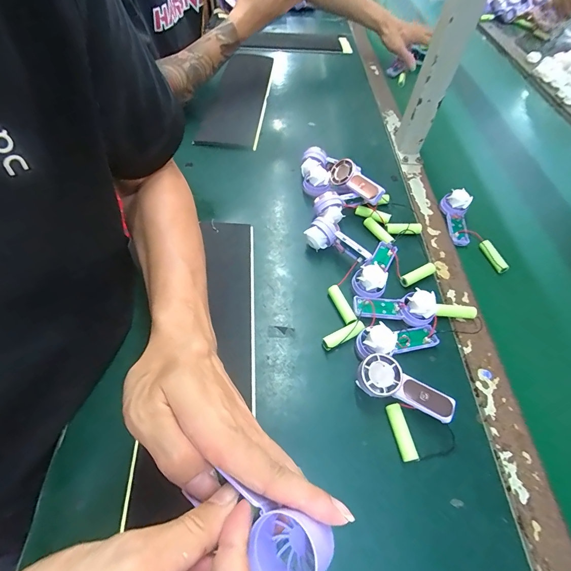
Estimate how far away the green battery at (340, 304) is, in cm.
39.1
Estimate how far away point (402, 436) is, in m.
0.308
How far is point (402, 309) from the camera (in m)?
0.369
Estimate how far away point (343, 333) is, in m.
0.361
